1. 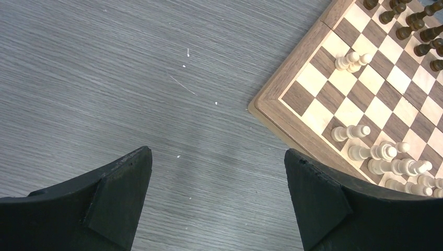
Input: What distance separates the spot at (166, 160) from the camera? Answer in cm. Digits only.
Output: 23.8
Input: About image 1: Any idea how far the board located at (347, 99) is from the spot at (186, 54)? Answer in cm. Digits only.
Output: 19.7
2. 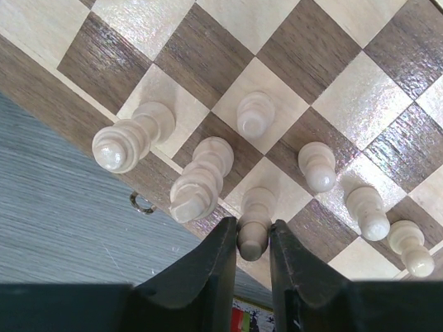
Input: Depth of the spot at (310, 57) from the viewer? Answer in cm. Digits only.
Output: 14.2
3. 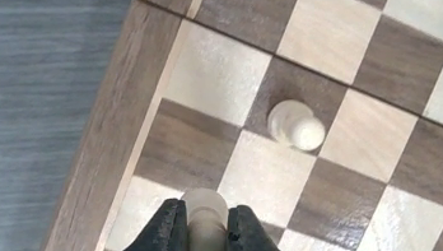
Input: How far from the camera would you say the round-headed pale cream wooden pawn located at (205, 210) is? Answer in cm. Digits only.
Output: 13.2
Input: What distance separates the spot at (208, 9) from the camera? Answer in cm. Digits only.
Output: 19.0
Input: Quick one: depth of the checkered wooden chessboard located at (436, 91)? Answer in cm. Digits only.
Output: 20.8
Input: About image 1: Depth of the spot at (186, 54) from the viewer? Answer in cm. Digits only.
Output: 26.1
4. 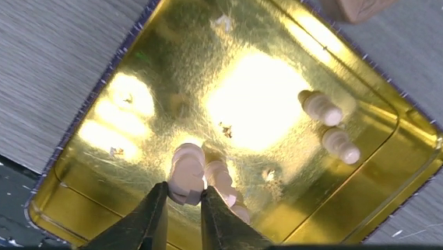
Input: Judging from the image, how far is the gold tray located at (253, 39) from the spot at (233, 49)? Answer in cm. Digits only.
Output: 1.3
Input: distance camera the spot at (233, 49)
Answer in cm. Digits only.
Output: 20.4
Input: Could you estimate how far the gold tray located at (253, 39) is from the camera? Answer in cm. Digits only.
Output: 20.3
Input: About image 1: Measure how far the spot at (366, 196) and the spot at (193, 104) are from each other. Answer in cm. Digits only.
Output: 20.6
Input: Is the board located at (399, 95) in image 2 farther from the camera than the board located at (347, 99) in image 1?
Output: No.
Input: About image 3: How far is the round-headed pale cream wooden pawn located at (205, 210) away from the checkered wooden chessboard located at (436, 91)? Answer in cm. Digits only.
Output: 11.8
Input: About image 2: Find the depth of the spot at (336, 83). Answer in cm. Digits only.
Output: 14.4
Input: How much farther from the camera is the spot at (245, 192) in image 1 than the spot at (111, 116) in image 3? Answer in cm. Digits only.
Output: 6.0
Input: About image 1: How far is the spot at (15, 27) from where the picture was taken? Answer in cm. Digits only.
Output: 22.7
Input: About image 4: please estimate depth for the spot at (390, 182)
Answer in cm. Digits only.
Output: 21.3
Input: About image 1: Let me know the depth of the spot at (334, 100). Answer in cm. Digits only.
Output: 26.4
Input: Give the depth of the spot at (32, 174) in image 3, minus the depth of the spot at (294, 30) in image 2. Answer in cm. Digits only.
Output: 7.6
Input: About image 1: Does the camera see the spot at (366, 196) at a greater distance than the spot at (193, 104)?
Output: No.
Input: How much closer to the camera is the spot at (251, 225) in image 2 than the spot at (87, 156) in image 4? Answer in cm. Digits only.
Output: 7.7
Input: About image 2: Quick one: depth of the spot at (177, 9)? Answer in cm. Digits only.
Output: 14.5
